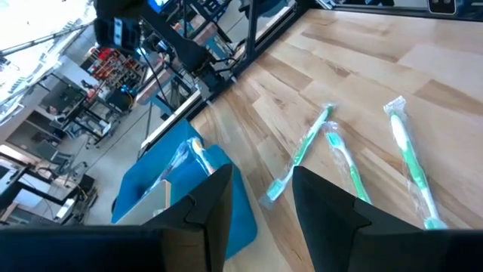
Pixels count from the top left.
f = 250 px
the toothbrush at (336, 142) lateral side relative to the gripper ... right
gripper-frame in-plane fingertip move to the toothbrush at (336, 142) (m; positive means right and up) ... [0.12, -0.07]
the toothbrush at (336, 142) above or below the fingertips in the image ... above
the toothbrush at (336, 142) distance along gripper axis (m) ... 0.24
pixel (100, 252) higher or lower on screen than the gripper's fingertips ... lower
